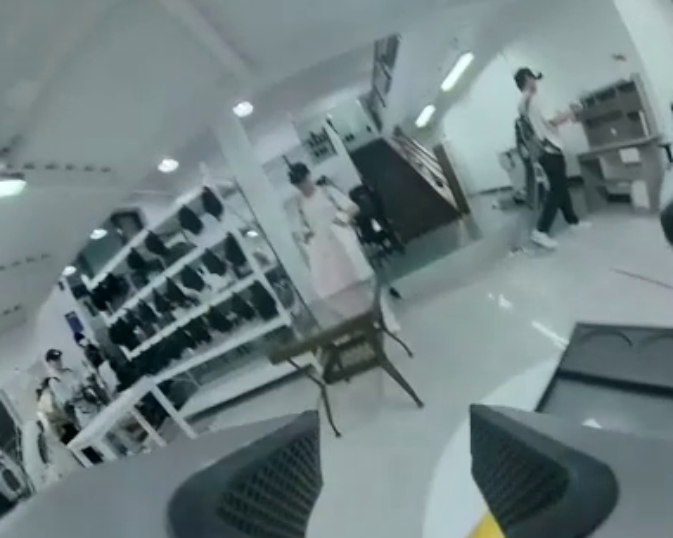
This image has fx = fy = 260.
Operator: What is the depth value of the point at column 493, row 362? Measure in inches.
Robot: 53.1 in
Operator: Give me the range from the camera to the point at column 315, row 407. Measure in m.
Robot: 1.890 m
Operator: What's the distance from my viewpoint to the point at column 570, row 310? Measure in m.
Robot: 1.291 m
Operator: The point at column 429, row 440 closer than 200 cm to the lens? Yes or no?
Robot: Yes
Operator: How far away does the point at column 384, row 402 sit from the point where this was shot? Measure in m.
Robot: 1.580 m
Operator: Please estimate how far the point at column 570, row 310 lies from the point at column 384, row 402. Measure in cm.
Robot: 141.4 cm
